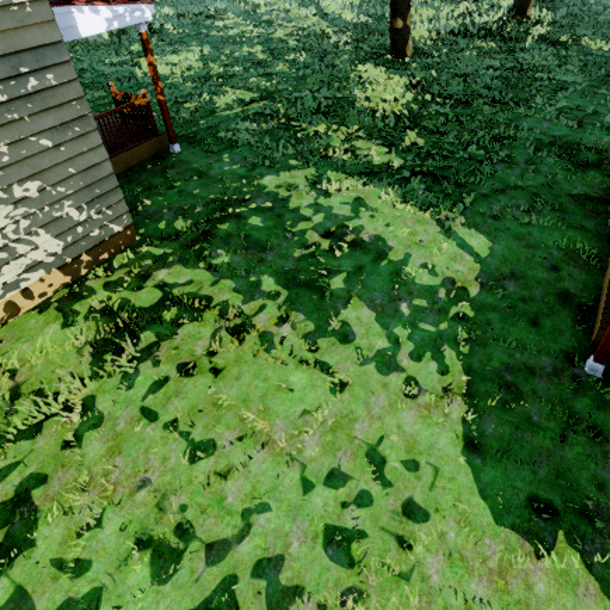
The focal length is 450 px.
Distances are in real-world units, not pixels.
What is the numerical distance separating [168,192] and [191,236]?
1800 millimetres

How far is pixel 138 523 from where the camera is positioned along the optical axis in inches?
196

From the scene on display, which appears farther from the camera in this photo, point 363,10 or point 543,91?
point 363,10

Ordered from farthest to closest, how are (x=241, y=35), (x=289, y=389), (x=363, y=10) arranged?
(x=363, y=10) → (x=241, y=35) → (x=289, y=389)

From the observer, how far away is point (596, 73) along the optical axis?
13.2m

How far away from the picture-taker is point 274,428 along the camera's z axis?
556 centimetres

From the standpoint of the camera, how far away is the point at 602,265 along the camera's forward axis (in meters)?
7.04

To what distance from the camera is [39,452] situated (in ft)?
18.5

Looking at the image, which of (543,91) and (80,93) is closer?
(80,93)

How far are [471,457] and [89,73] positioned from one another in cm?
1723

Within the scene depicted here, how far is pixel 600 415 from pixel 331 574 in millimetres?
3578

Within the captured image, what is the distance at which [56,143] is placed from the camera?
6614mm

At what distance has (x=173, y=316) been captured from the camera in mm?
7023

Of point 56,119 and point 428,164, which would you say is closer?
point 56,119

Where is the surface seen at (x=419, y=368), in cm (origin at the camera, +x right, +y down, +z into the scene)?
(155, 82, 596)

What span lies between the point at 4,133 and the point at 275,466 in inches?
214

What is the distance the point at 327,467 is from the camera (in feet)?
16.9

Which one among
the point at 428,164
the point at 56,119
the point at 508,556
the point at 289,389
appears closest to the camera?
the point at 508,556

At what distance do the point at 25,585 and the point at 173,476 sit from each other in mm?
1456

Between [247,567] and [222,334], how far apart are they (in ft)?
9.85

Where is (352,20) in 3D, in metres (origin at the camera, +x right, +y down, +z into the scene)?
(2.28, -13.63, 20.04)

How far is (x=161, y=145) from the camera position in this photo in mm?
11031

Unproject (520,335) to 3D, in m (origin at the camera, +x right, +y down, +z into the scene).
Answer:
(3.00, 0.41, 6.02)
